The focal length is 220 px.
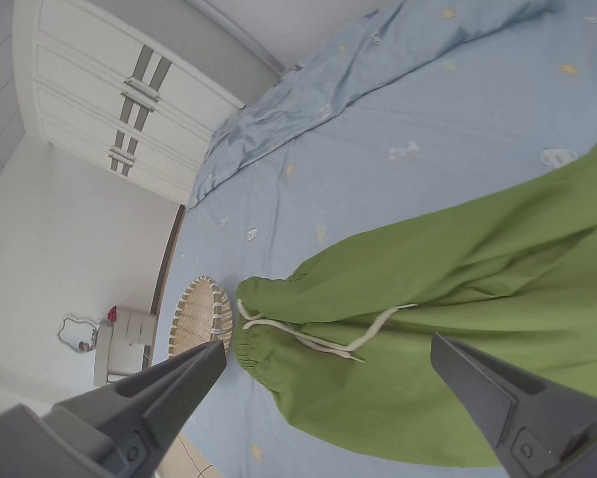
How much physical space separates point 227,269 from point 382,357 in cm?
47.7

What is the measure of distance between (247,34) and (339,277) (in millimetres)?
1663

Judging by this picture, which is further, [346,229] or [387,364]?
[346,229]

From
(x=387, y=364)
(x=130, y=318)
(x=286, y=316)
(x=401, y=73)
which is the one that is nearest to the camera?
(x=387, y=364)

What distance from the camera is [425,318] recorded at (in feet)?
0.64

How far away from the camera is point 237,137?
79.8 cm

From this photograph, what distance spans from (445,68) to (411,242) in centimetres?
39.7

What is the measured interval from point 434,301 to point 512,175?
186 mm

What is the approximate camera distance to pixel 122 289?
2307 mm

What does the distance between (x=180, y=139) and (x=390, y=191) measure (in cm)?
156.7

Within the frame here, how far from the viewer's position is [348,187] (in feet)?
1.26

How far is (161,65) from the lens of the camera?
2.856 ft

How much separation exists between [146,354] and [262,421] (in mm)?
3165

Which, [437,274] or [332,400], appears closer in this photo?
[437,274]

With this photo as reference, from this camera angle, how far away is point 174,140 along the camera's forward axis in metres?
1.39

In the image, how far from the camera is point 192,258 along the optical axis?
0.86m

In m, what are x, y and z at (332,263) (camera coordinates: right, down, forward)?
(0.037, 0.026, 0.242)

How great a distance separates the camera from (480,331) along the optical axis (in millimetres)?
161

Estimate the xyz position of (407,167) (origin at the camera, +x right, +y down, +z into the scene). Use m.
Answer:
(0.167, -0.111, 0.308)

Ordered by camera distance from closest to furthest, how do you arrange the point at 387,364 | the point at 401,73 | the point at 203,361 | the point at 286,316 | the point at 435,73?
the point at 203,361, the point at 387,364, the point at 286,316, the point at 435,73, the point at 401,73

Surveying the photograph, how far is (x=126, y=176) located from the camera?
1.82 meters

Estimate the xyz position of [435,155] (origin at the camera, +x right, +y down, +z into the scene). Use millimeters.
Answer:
(200, -124, 279)
